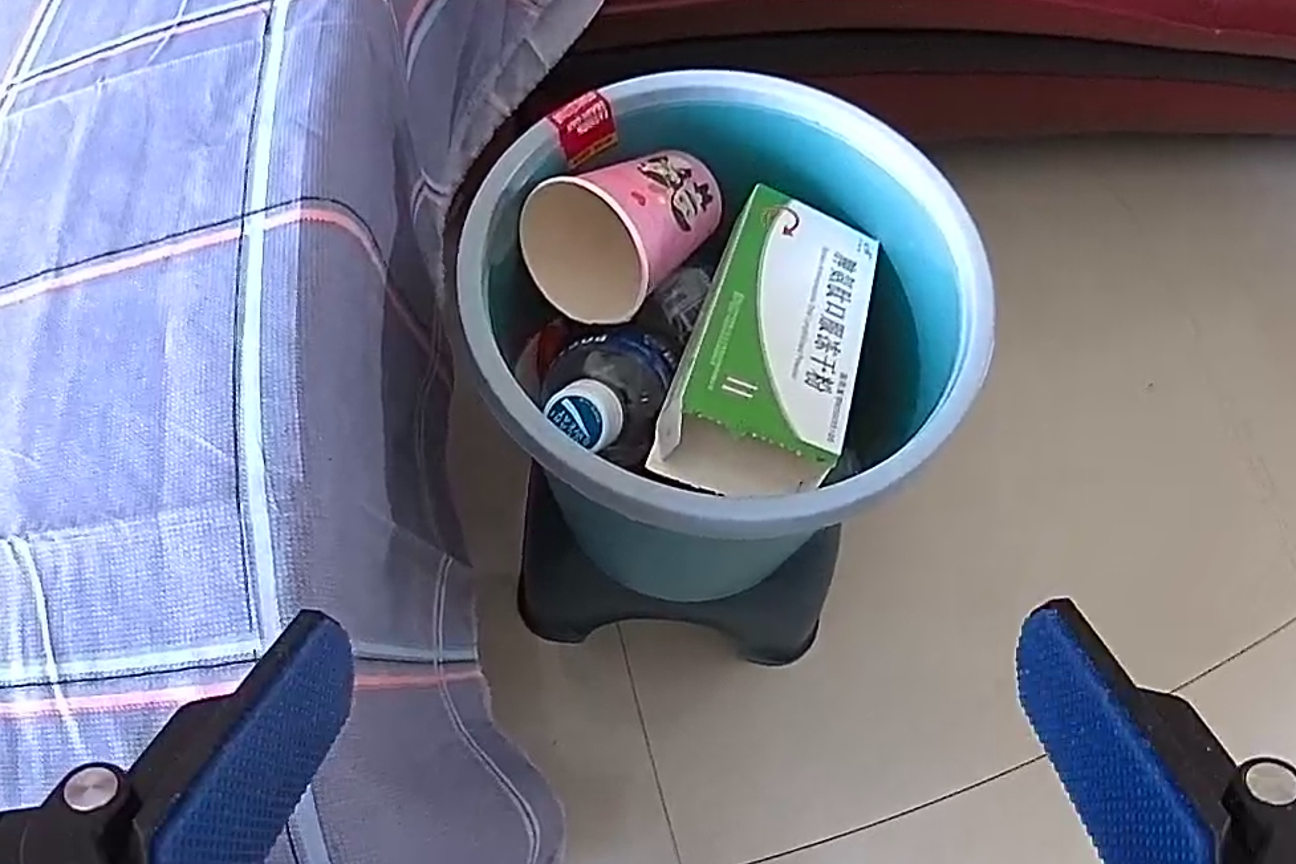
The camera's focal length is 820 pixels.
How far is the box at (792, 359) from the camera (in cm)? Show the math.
Actual size ~ 7.6 cm
Opposite edges: (697, 325), (856, 382)
Size in pixels = sqrt((856 - 697)**2 + (382 - 325)**2) = 169 px
Depth = focal length * actual size / size in pixels = 820 * 7.6 / 169 = 36.9 cm
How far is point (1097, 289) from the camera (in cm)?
91.0
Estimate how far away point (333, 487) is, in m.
0.235
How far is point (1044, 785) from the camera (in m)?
0.643
